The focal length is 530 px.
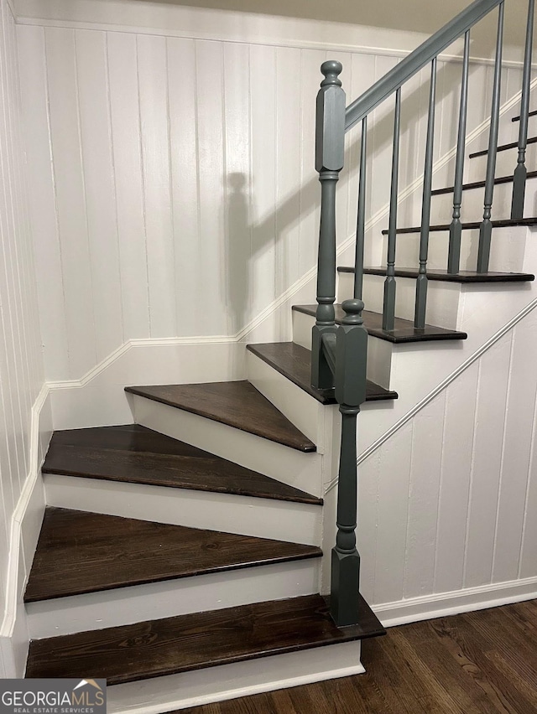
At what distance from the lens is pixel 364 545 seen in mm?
1893

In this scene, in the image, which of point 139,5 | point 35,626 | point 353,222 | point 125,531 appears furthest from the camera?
point 353,222

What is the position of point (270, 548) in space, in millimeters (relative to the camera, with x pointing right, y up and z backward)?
(7, -648, -1802)

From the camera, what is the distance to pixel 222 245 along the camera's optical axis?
251 centimetres

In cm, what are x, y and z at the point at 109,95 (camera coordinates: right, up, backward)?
(-67, 111, -225)

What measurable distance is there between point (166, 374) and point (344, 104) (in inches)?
57.3

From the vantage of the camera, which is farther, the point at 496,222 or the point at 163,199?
the point at 163,199

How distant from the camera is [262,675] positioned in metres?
1.63

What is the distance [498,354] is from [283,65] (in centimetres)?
160

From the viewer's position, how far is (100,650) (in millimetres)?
1556

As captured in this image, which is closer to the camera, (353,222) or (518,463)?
(518,463)

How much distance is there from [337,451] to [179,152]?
4.94 feet

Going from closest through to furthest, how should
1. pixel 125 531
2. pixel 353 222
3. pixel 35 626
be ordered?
pixel 35 626, pixel 125 531, pixel 353 222

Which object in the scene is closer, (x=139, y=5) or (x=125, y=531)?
(x=125, y=531)

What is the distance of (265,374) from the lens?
2.31 meters

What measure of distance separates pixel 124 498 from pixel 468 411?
4.21 feet

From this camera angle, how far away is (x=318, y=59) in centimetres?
246

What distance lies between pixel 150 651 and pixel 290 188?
78.2 inches

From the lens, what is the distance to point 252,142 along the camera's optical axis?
2.45 metres

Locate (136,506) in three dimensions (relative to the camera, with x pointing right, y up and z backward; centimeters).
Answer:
(-48, -55, -194)

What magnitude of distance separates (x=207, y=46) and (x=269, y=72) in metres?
0.29

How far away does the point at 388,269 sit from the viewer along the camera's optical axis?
5.92ft

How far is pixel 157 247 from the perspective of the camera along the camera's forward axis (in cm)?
243
